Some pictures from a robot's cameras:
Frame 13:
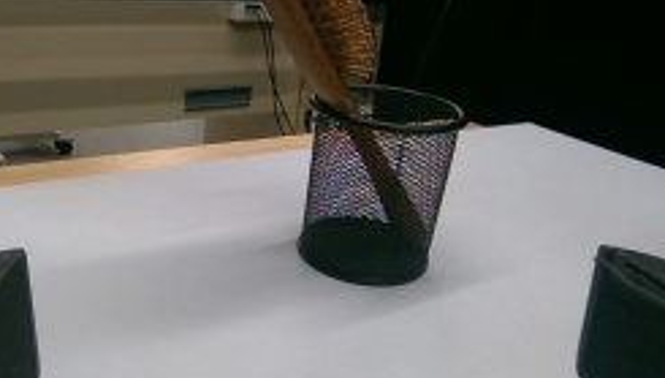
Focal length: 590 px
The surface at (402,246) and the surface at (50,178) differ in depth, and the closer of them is the surface at (402,246).
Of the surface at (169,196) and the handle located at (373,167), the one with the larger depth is the surface at (169,196).
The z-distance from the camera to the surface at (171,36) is 150.1 centimetres.
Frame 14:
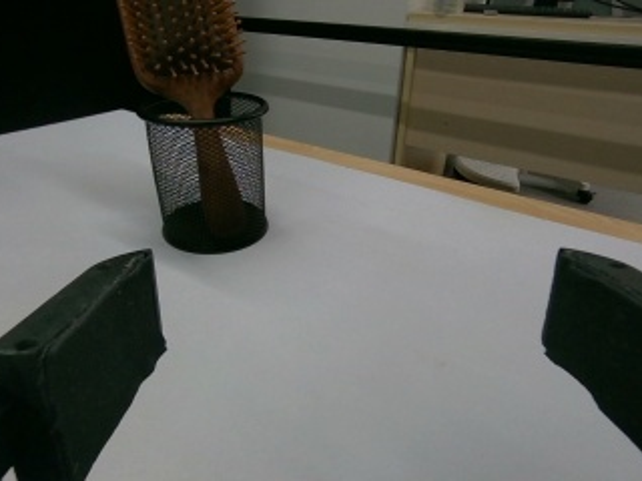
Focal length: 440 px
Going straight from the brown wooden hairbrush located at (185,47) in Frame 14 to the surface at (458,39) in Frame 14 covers 90.2 centimetres.
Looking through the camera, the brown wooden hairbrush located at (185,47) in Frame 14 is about 30.8 centimetres away.
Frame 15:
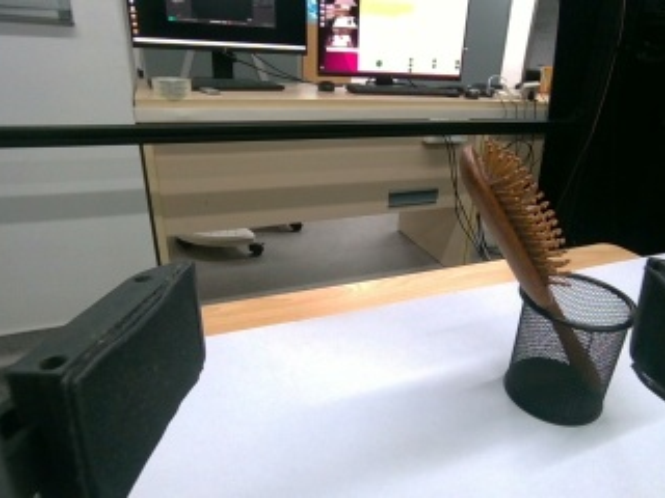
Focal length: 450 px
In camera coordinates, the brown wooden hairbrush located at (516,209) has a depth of 29.2 centimetres.
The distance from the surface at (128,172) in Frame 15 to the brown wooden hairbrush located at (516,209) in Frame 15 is 126.0 centimetres.
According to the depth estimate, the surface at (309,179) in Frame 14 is 45.3 centimetres from the camera.
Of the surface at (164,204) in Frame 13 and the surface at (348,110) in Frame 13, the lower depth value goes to the surface at (348,110) in Frame 13.
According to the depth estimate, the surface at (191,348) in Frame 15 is 8.8 centimetres from the camera.
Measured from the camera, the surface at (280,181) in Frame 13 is 48.8 centimetres away.
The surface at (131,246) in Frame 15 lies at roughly 139.9 centimetres from the camera.
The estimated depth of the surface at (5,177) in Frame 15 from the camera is 123.5 centimetres.
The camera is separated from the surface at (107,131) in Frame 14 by 57.1 centimetres.
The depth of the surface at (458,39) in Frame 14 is 103.0 centimetres.
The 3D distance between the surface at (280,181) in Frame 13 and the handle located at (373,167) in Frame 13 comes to 17.8 centimetres.
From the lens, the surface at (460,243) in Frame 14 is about 34.8 centimetres away.
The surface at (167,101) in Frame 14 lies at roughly 32.6 centimetres from the camera.
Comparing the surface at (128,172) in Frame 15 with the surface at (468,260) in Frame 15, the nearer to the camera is the surface at (128,172) in Frame 15.
